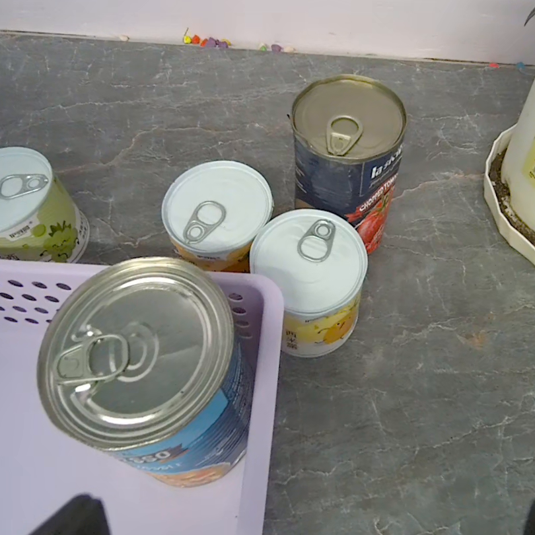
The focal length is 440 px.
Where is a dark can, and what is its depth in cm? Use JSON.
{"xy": [345, 112], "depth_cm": 28.6}
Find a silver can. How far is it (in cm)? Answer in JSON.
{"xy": [143, 374], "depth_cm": 19.4}
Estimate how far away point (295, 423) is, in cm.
29.1
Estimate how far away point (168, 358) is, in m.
0.20
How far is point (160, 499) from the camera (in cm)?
26.6
